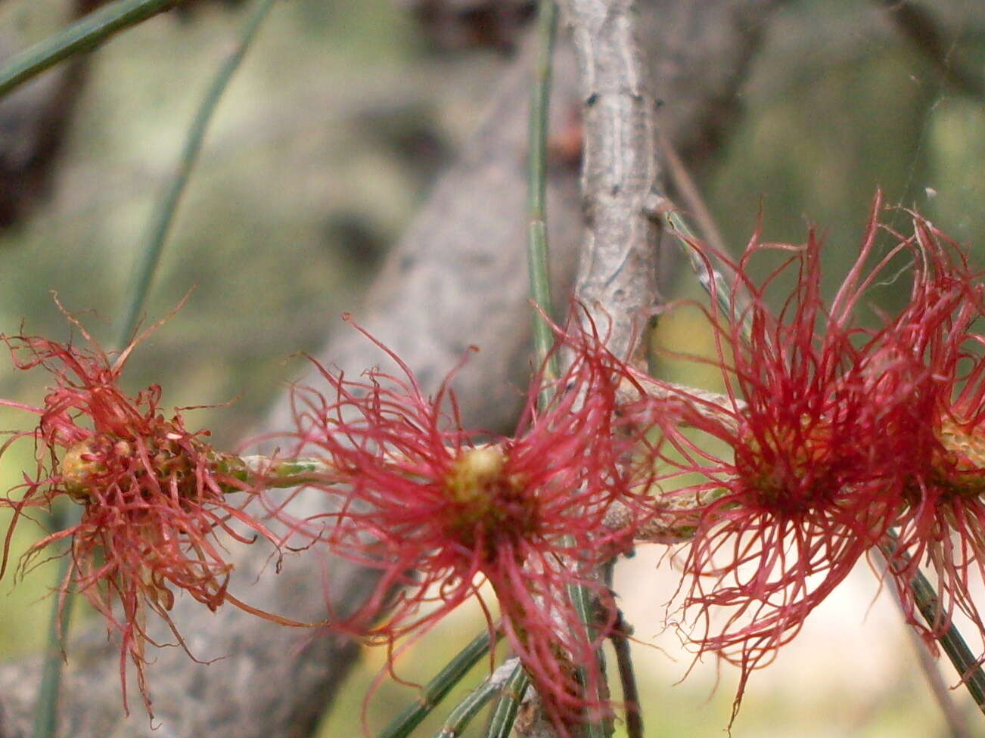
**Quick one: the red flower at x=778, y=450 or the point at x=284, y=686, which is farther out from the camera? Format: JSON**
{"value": "point at x=284, y=686"}

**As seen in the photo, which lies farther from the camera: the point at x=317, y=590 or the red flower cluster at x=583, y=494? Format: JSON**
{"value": "point at x=317, y=590"}

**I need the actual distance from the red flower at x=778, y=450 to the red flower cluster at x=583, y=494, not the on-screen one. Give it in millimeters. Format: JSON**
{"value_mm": 8}

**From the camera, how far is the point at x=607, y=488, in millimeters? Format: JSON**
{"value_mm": 80}

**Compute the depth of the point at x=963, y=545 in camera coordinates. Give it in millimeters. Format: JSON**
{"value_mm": 88}

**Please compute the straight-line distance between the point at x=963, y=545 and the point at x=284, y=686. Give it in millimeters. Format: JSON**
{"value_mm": 38}

